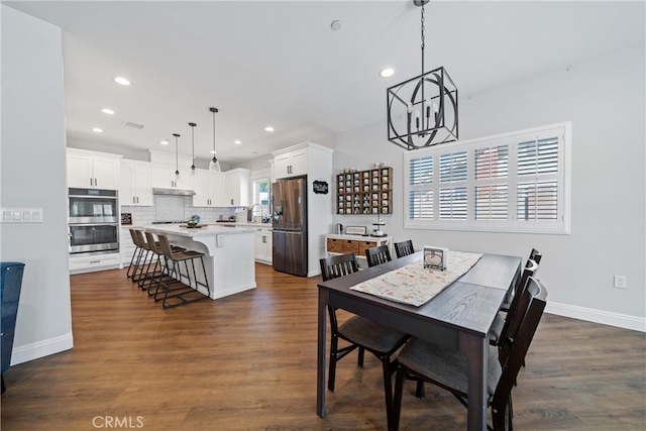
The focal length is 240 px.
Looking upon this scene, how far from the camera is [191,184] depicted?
6.23 meters

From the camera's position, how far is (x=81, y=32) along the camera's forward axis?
206 centimetres

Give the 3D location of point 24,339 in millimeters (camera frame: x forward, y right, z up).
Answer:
(1857, -2279, -949)

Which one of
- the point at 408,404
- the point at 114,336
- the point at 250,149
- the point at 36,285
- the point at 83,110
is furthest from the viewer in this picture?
the point at 250,149

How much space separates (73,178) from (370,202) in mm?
5380

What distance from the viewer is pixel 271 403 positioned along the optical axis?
1.49 meters

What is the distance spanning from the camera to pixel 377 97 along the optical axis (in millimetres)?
3275

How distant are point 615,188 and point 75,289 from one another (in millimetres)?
6807

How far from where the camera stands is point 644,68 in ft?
7.43

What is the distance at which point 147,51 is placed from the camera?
2291mm

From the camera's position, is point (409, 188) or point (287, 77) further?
point (409, 188)

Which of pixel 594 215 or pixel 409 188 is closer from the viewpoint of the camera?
pixel 594 215

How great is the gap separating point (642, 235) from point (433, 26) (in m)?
2.77

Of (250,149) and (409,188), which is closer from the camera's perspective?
(409,188)

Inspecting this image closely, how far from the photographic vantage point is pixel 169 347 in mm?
2074

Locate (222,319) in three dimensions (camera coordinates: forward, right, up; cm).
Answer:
(262, -108, -112)

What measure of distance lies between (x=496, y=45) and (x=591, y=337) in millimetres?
2826

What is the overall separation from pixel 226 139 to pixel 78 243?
3235 millimetres

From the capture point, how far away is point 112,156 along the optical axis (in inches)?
190

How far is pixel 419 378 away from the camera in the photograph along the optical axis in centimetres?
114

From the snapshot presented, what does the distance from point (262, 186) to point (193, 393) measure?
214 inches

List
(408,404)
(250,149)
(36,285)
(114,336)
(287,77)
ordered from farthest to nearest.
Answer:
(250,149) → (287,77) → (114,336) → (36,285) → (408,404)

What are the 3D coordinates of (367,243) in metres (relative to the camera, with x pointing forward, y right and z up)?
(3.86, 0.71, -0.45)
